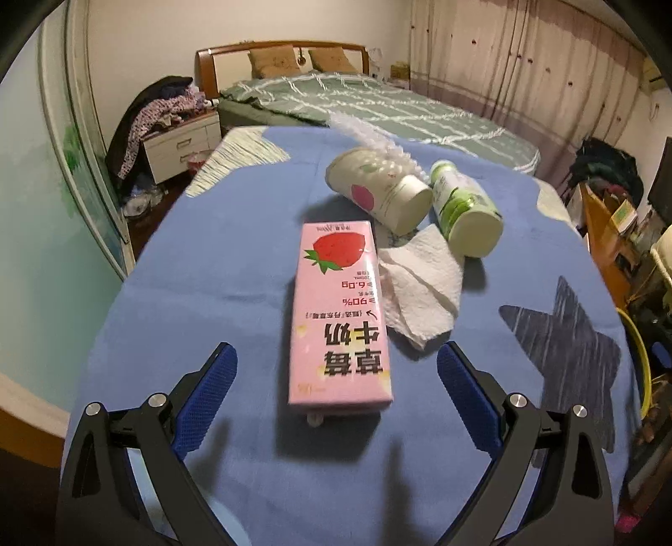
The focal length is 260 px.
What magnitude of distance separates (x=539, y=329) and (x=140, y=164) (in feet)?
6.702

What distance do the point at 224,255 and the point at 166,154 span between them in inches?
68.34

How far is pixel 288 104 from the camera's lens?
1211mm

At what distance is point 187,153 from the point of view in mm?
1449

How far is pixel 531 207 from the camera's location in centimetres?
30.3

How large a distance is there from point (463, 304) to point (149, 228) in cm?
177.0

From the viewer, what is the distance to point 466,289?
198 millimetres

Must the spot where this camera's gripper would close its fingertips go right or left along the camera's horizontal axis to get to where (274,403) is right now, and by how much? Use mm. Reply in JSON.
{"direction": "left", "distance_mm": 34}

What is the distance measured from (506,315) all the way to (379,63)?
345.9 cm

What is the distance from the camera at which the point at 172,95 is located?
3.740ft

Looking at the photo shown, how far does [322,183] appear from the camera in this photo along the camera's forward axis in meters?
0.284

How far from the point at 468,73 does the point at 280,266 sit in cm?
324.7

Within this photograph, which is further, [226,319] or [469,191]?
[469,191]

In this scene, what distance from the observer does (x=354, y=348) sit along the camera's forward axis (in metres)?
0.119

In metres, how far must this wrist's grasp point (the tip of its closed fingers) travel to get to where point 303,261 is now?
0.052

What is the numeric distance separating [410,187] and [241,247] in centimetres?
15.1

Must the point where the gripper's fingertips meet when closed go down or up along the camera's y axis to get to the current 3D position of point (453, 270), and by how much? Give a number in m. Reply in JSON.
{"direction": "up", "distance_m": 0.040}

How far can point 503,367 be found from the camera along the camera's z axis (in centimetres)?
15.3

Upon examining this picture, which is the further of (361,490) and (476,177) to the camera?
(476,177)

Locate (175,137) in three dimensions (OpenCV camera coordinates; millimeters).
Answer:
(-1052, -927, 1302)

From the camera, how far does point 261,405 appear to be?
132mm

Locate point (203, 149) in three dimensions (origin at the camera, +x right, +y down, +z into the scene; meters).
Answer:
(-0.927, -0.910, 1.519)

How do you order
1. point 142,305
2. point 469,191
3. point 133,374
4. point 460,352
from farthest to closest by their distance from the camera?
1. point 469,191
2. point 142,305
3. point 133,374
4. point 460,352

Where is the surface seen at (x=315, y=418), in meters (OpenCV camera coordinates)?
(-0.010, 0.074, 0.121)

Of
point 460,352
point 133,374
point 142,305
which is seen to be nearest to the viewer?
point 460,352

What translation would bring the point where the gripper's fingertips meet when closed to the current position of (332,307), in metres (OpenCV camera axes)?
(0.000, -0.019, 0.003)

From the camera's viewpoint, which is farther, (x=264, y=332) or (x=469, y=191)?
(x=469, y=191)
